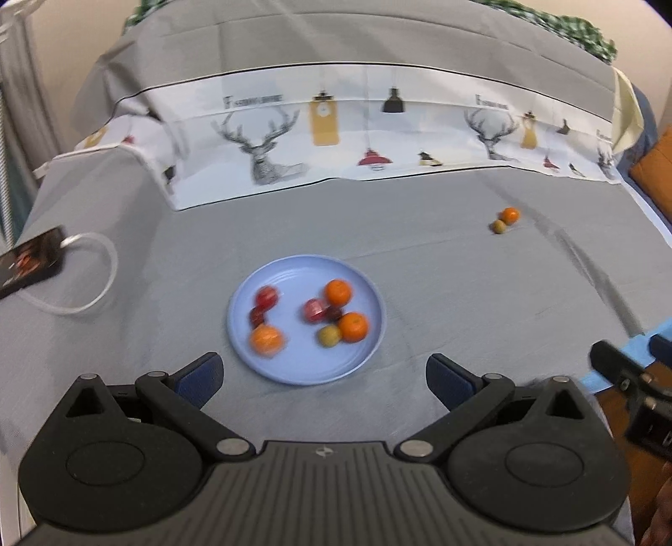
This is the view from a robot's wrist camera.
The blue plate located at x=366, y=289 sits 42.6 cm from the camera.
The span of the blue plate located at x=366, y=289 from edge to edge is 20.1 cm.
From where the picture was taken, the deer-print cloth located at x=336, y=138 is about 67.1 cm away.
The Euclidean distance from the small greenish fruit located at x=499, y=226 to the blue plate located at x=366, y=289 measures 32.5 cm.
